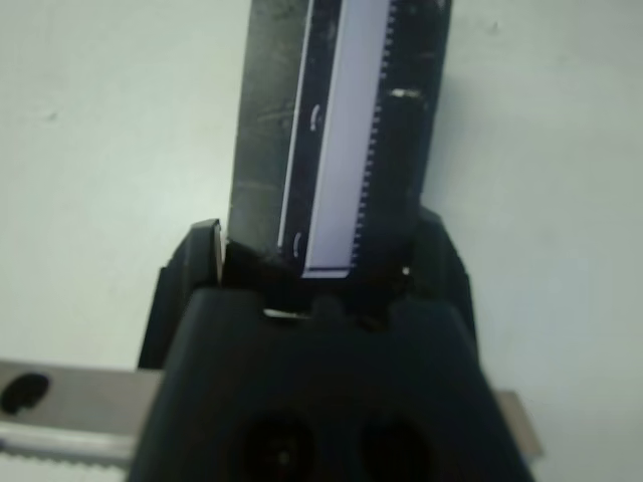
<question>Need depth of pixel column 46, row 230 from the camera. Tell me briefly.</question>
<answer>About 13.4 centimetres from the camera.</answer>
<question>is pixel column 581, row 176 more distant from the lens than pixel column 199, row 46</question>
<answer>No.</answer>
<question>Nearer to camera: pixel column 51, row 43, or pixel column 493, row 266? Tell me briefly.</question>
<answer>It looks like pixel column 493, row 266 is nearer.</answer>
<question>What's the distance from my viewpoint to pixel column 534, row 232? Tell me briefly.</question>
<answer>Roughly 10.6 centimetres.</answer>
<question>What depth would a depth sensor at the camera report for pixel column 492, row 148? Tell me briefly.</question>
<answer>Depth: 11.4 centimetres.</answer>
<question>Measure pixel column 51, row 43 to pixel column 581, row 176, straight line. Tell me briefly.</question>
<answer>Approximately 26.4 centimetres.</answer>
